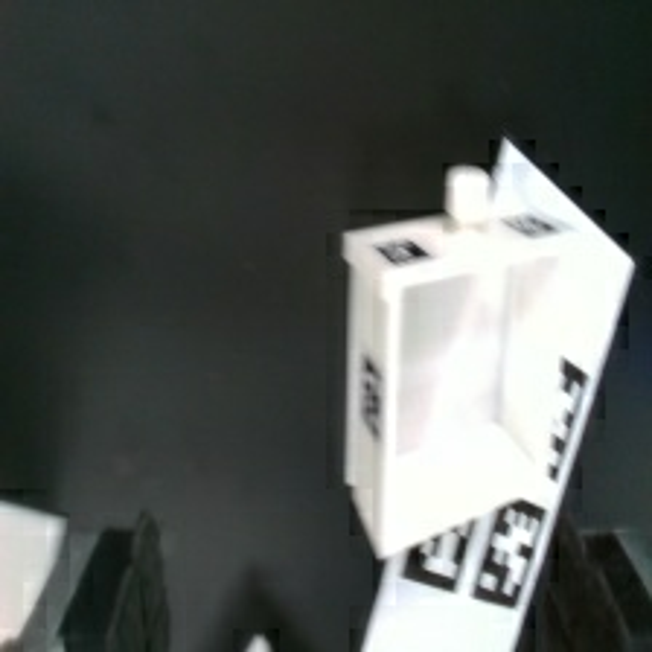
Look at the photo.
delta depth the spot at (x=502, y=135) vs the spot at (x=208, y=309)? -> Looks like 2 inches.
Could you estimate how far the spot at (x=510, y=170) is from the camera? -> Roughly 11 inches from the viewpoint.
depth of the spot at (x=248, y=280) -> It's 9 inches away.
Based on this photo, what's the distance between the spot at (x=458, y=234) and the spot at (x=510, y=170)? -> Roughly 2 inches.
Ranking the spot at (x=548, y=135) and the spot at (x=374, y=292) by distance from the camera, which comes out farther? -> The spot at (x=548, y=135).
